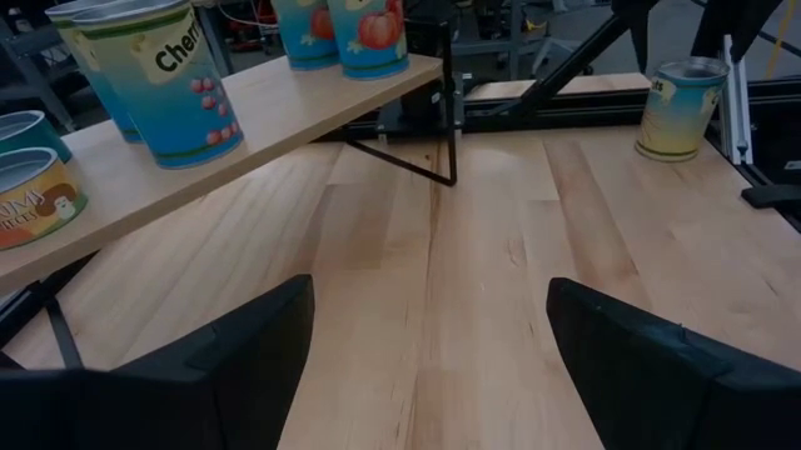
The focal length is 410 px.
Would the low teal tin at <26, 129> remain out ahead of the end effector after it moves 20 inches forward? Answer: No.
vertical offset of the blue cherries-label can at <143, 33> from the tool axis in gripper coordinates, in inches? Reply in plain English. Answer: Move 3.3 inches up.
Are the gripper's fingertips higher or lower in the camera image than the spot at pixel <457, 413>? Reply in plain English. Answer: In the camera image, the gripper's fingertips appear higher than the spot at pixel <457, 413>.
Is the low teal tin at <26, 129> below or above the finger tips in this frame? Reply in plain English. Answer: In the frame, the low teal tin at <26, 129> is above the finger tips.
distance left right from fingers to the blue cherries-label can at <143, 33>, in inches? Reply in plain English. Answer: Probably 6.5 inches left.
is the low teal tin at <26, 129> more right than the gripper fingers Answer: No.
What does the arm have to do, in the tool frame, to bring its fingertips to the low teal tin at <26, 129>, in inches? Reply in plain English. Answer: Move the gripper 11.2 inches left, 1.0 inches up and 7.9 inches forward.
